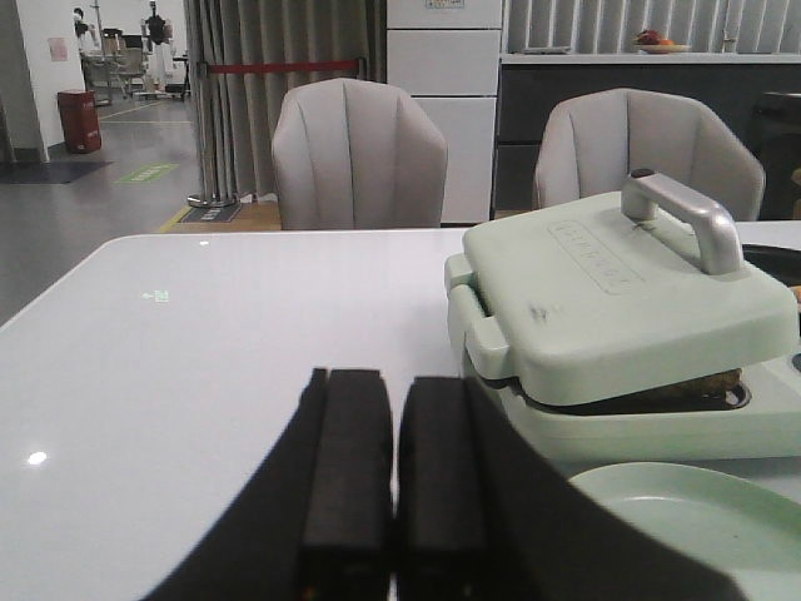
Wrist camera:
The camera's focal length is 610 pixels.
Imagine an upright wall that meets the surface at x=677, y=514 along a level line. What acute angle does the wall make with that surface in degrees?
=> About 75°
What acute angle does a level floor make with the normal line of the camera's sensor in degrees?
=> About 23°
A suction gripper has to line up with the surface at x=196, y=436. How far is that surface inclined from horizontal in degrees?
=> About 0°
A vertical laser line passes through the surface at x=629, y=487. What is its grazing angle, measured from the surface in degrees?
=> About 33°
